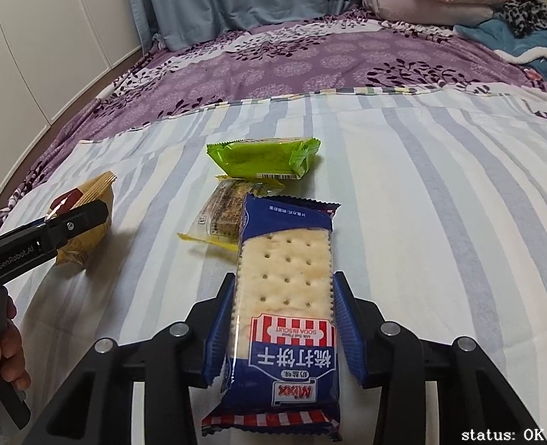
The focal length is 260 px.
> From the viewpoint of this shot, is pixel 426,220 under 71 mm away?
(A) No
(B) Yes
A
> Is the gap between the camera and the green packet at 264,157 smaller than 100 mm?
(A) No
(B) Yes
A
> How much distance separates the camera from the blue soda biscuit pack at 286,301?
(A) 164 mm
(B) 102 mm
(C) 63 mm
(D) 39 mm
B
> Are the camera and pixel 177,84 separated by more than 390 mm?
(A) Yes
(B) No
A
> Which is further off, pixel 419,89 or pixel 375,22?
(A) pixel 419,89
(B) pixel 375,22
B
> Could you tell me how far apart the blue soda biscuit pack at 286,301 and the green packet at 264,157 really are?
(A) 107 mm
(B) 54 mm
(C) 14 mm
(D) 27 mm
A
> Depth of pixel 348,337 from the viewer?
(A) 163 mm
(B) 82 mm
B
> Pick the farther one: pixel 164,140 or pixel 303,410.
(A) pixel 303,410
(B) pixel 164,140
B
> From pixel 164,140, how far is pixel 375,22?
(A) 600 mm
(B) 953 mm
B
